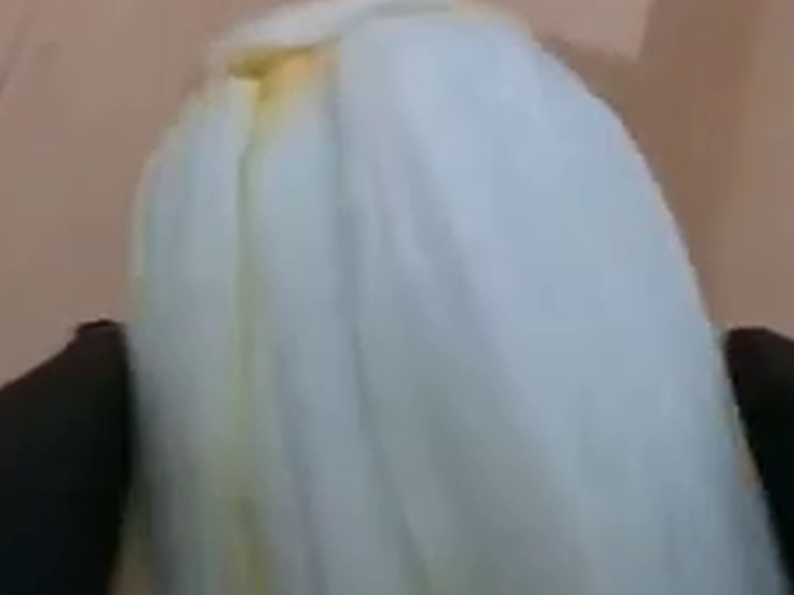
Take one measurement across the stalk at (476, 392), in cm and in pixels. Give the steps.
Real size ≈ 4.9 cm
Endpoints: (134, 392), (729, 392)
Size in the image = 729 - 134 = 595 px
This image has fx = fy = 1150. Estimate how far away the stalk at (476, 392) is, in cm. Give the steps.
Depth = focal length · real size / size in the image = 1150 · 4.9 / 595 = 9.5 cm
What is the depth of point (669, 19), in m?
0.150
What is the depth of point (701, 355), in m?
0.093
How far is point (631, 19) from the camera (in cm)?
14.9
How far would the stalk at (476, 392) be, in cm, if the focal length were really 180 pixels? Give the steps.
Depth = focal length · real size / size in the image = 180 · 4.9 / 595 = 1.5 cm
